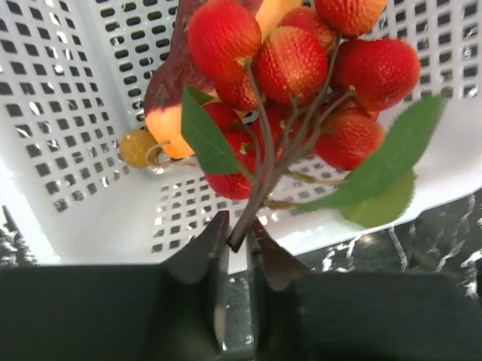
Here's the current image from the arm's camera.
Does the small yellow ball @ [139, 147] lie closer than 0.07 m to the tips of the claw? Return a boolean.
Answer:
False
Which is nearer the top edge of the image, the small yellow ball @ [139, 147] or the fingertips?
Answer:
The small yellow ball @ [139, 147]
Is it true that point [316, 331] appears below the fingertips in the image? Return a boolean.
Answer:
True
